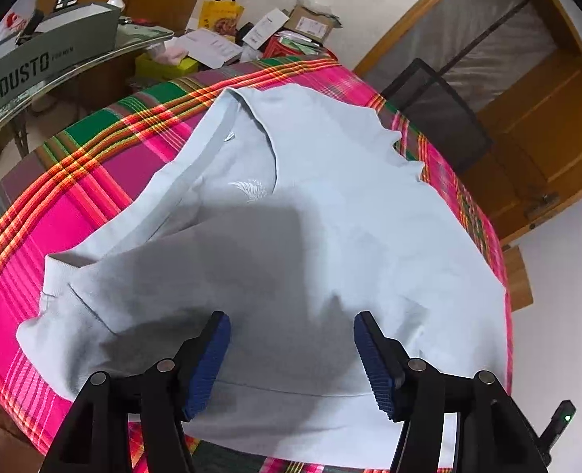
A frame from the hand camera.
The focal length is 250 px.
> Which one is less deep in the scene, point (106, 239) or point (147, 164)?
That's point (106, 239).
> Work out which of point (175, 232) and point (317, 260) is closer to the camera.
The nearer one is point (175, 232).
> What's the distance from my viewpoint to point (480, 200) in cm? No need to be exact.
The depth is 90 centimetres.
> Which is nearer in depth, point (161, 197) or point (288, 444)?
Point (288, 444) is nearer the lens.
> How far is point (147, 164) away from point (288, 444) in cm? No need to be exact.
That's roughly 18 centimetres.
